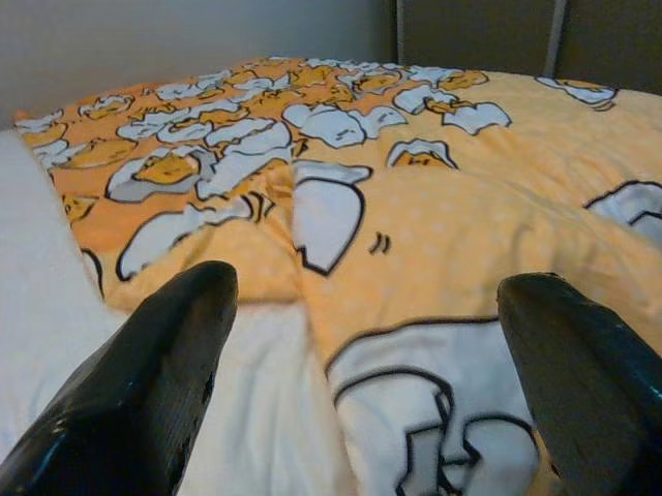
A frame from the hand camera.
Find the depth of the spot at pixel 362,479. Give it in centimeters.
25.8 cm.
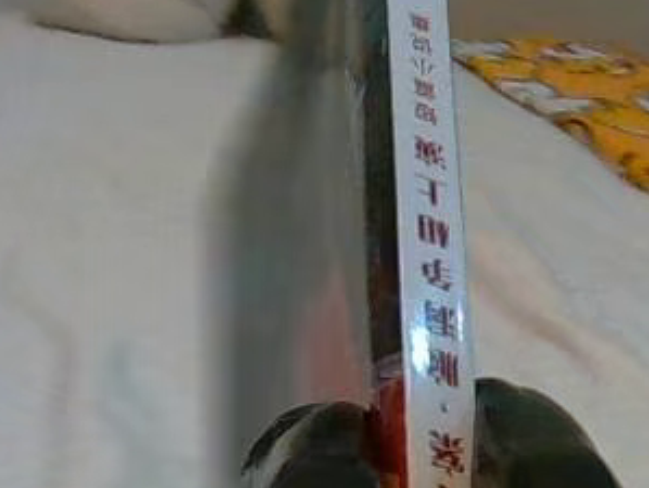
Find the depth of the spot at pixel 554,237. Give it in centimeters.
63.5 cm.
